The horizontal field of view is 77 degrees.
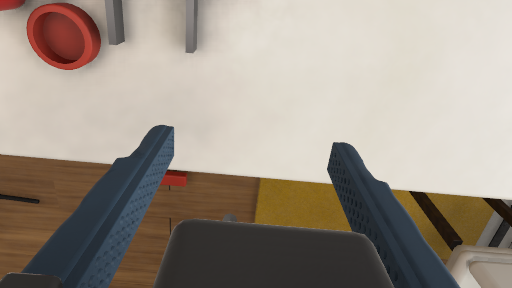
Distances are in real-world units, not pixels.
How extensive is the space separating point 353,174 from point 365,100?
0.385m

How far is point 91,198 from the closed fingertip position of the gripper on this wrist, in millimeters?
85

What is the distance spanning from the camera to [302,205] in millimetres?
1486

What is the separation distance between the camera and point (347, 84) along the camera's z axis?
1.575 ft

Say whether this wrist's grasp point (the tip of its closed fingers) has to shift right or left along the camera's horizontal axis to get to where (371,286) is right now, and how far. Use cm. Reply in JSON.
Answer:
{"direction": "right", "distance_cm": 1.6}

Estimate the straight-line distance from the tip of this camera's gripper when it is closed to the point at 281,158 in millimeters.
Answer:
372

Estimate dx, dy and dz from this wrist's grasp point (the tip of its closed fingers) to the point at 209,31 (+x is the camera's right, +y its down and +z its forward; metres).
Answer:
(-0.063, -0.158, 0.277)

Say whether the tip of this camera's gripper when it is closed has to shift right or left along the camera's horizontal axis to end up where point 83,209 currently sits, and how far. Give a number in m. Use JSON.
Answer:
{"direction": "left", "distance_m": 0.050}

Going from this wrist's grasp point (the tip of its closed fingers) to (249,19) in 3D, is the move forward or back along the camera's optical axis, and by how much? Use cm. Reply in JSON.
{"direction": "forward", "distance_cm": 27.0}

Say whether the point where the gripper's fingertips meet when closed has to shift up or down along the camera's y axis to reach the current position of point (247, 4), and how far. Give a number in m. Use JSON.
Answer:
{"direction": "up", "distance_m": 0.188}

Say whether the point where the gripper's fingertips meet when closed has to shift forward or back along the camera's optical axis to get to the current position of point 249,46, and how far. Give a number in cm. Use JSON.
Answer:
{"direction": "forward", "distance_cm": 28.6}

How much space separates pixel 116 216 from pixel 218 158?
441 millimetres

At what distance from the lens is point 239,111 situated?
0.499 meters

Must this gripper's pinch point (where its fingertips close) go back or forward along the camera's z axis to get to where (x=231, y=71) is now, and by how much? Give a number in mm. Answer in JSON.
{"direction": "forward", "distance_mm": 302}

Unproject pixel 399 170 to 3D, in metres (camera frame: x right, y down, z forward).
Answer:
(0.244, 0.045, 0.548)

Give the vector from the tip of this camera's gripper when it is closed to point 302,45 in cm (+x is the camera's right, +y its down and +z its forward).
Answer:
(6.7, -14.1, 28.6)

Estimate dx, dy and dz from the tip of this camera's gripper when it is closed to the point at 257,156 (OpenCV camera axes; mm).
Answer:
(4, 18, 367)

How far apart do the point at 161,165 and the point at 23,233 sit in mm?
1870

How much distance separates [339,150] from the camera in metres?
0.157

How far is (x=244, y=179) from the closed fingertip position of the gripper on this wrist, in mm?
1289
